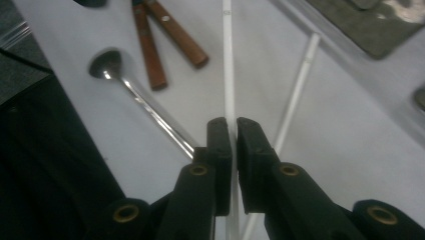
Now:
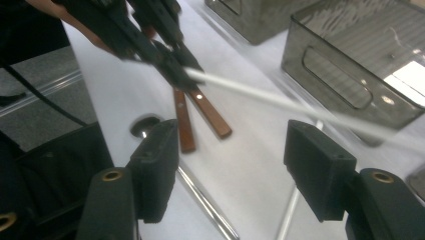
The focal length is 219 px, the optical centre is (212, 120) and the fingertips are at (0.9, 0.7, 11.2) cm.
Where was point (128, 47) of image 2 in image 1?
out of view
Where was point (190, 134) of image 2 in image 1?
[160, 67]
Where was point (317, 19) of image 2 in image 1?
out of view
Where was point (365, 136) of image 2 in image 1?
[370, 48]
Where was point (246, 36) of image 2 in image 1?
out of view
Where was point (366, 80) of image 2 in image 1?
out of view
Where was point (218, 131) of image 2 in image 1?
[192, 59]
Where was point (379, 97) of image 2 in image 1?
out of view
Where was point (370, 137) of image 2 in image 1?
[376, 48]
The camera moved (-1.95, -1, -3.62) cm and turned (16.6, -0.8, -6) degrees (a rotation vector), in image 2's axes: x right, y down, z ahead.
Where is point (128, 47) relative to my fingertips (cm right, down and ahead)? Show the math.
Same point in image 1: out of view, so can't triangulate
Estimated depth ≈ 16.7 cm
Right of the camera = (x - centre x) × depth / focal length = (128 - 212) × 16.7 / 219 = -6.4 cm
Down from the camera = (y - centre y) × depth / focal length = (47 - 120) × 16.7 / 219 = -5.6 cm
Offset = (right, down, depth) - fingertips = (-6.4, -5.6, 16.7) - (0.9, 0.7, 11.2) = (-7.3, -6.3, 5.5) cm
Between the fingers? no
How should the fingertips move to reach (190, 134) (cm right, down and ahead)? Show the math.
Same point in image 1: (160, 67)
Lens distortion: small
With the camera's turn undone = (160, 67) rotated by (-16.6, 0.8, 6) degrees = (167, 127)
Disparity in x = 167 - 190 = -23 px
Pixels from centre = 167 - 212 = -45 px
Depth = (focal length × move right - pixels from centre × move ahead) / disparity = (219 × (-1.95) - (-45) × (-3.62)) / (-23) = (-427.05 - 162.9) / (-23) = -589.95 / (-23) = 25.7 cm
Right of the camera = (x - centre x) × depth / focal length = (190 - 212) × 25.7 / 219 = -2.6 cm
Down from the camera = (y - centre y) × depth / focal length = (134 - 120) × 25.7 / 219 = 1.6 cm
Offset = (right, down, depth) - fingertips = (-2.6, 1.6, 25.7) - (0.9, 0.7, 11.2) = (-3.5, 0.9, 14.5) cm
Between the fingers? no
